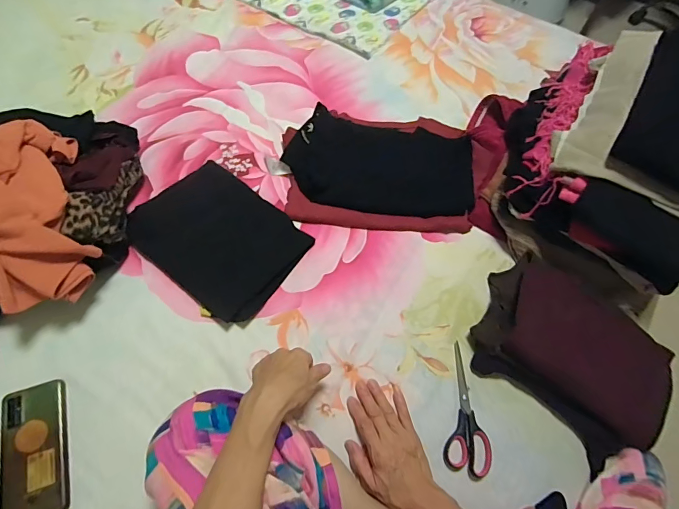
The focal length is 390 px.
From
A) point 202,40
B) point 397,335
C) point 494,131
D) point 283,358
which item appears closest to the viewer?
point 283,358

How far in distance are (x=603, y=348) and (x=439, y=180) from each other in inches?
13.92

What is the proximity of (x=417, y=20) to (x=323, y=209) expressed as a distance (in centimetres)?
59.3

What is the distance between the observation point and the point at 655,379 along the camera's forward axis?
1.874ft

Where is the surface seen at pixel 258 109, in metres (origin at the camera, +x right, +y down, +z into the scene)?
(-0.164, -0.294, 0.771)

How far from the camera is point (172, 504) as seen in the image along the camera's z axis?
38.8 centimetres

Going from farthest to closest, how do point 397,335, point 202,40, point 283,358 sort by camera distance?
point 202,40, point 397,335, point 283,358

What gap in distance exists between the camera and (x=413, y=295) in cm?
62.2

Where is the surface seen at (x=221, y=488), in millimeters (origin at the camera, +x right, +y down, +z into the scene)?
(-107, 211, 357)

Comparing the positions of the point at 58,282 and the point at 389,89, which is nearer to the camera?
the point at 58,282

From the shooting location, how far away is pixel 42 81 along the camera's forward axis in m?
0.789

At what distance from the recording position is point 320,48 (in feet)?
2.820

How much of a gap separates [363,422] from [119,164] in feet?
1.785

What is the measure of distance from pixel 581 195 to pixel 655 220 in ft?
0.306

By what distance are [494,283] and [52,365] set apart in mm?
662

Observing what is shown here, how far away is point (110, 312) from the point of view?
1.911 ft

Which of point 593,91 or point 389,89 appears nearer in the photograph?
point 593,91

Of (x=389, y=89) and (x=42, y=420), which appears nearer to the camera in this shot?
(x=42, y=420)

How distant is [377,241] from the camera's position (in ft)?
2.158

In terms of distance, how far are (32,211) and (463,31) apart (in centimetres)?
95.0

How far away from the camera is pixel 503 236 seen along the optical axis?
25.98 inches

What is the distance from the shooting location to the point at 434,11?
94.8 centimetres

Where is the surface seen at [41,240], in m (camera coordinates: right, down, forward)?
(-0.386, -0.018, 0.492)
